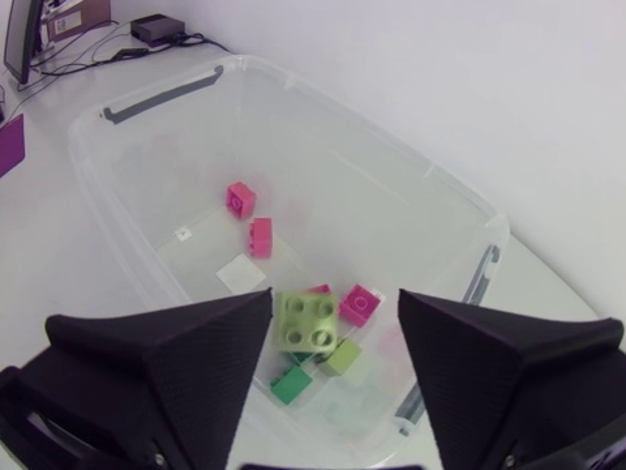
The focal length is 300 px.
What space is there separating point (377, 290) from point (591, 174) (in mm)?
364

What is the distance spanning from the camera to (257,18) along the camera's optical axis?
550 millimetres

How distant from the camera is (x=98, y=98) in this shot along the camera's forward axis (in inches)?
18.48

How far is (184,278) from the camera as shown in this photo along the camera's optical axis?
29.5 centimetres

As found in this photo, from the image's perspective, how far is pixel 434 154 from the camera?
47.0cm

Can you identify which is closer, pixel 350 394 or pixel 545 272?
pixel 350 394

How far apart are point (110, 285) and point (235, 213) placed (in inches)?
6.87

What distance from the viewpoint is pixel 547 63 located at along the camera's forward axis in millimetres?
253

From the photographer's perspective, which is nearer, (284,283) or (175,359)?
(175,359)

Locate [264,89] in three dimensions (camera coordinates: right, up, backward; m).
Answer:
(-0.048, 0.136, -0.254)

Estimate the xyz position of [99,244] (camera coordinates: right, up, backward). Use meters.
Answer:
(-0.262, -0.015, -0.295)

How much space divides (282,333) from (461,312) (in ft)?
0.584

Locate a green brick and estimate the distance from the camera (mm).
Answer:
[291,383], 220 mm

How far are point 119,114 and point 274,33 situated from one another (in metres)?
0.510

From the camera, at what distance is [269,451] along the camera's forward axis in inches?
8.28

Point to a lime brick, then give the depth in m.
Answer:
(309,324), 0.230 m

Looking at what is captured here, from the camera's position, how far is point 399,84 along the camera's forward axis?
0.439 m

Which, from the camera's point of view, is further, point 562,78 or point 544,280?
point 544,280

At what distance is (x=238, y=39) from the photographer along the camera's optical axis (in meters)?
0.632
